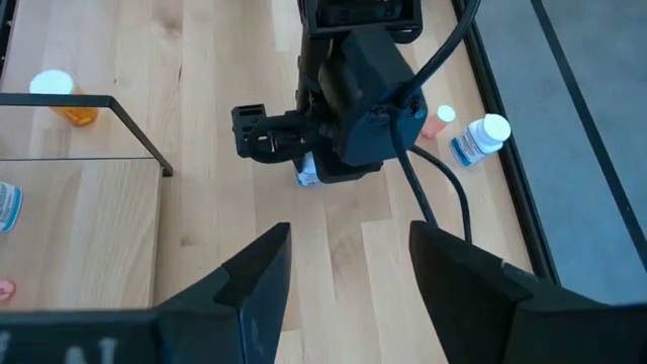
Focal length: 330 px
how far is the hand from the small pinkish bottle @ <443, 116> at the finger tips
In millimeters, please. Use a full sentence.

Distance from the claw tips to the small pinkish bottle @ <443, 116> is estimated at 393 millimeters.

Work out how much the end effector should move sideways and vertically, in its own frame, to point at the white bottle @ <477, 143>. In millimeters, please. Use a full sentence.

To center the white bottle @ <477, 143> on the tool axis, the gripper moves 200 millimeters to the right and 54 millimeters down.

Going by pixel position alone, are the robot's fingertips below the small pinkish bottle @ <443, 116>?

Yes.

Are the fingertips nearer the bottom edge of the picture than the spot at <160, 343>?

No.

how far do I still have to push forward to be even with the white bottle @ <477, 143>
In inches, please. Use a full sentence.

For the fingertips to be even with the white bottle @ <477, 143>, the arm must advance 13.6 inches.

